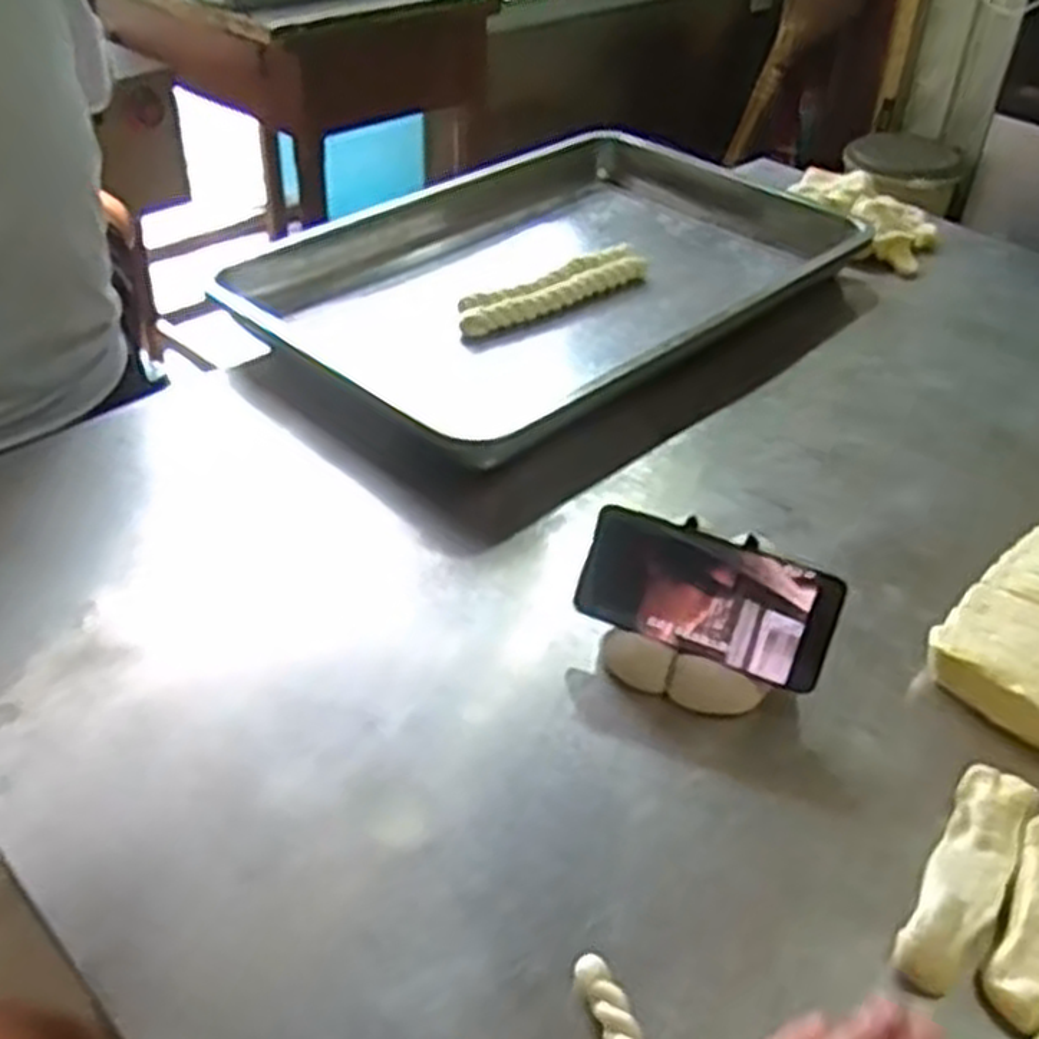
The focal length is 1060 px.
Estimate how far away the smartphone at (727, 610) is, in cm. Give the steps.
Edge pixels: (588, 551), (832, 636)
True size parallel to the image plane ≈ 16.5 cm
Size in the image = √((832 − 588)² + (636 − 551)²) = 258 px
Distance from the camera = focal length × true size / size in the image = 1060 × 16.5 / 258 = 67.8 cm
